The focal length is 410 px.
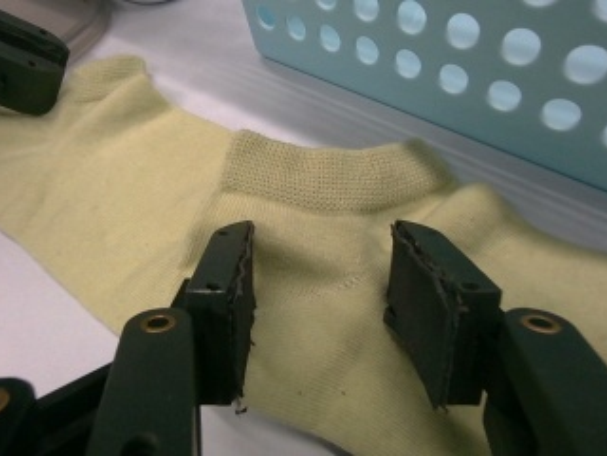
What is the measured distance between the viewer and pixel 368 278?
0.098m

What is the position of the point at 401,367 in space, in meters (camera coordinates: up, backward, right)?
(-0.029, -0.087, 0.020)

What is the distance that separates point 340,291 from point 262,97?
0.317ft

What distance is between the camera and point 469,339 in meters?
0.068

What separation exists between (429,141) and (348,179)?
0.148 ft

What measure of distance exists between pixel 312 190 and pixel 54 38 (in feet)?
0.464

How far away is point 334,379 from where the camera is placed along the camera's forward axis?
8.7 centimetres

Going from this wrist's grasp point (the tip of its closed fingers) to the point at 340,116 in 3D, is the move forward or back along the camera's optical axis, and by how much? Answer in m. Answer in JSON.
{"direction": "forward", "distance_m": 0.039}

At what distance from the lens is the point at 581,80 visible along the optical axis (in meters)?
0.100

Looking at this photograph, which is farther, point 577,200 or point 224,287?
point 577,200

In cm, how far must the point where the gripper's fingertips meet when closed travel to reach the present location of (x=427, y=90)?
6.3

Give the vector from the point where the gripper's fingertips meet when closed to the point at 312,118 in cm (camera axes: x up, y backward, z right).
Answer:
(4.7, -4.0, -0.1)

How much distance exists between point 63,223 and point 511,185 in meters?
0.147

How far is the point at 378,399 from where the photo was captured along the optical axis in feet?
0.274

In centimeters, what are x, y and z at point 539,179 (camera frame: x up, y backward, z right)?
(1.5, -12.6, 7.1)

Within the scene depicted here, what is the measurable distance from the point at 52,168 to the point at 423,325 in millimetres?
147

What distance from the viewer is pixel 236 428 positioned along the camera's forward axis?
0.100m

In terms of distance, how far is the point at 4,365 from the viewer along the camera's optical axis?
0.116 meters

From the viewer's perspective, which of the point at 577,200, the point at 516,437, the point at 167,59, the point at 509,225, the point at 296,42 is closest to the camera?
the point at 516,437

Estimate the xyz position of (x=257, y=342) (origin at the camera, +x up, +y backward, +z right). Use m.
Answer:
(-0.026, -0.092, -0.010)

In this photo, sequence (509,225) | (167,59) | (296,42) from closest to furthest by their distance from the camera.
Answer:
(509,225) < (296,42) < (167,59)

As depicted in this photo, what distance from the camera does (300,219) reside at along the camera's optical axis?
109 millimetres

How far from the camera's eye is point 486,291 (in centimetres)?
6.6

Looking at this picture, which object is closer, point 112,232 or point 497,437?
point 497,437

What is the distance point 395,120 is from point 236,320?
0.101m

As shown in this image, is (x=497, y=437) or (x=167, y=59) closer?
(x=497, y=437)

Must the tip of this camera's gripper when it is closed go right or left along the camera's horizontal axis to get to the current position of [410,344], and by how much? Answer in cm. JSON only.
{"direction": "right", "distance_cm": 1.7}
